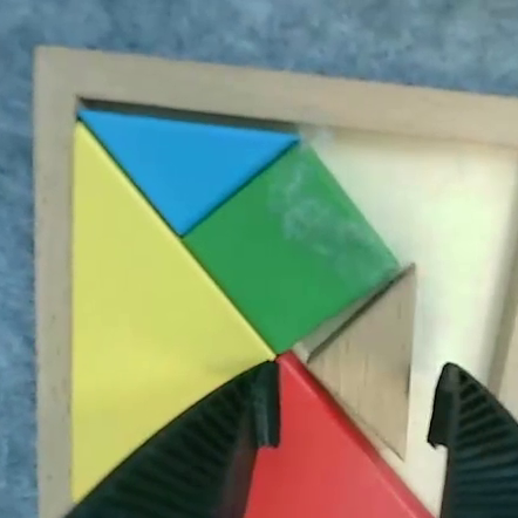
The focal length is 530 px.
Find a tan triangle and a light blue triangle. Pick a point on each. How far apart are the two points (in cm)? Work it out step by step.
Tan triangle: pixel (363, 366), depth ~ 12.1 cm
Light blue triangle: pixel (186, 167), depth ~ 11.4 cm
Gap across the image ~ 5.9 cm
Depth gap = 12.1 - 11.4 = 0.7 cm
Straight-line distance = sqrt(gap across the image**2 + depth gap**2) = sqrt(5.9**2 + 0.7**2) = 5.9 cm
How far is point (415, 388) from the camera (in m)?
0.131
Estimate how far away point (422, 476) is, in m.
0.135
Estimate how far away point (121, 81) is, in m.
0.112
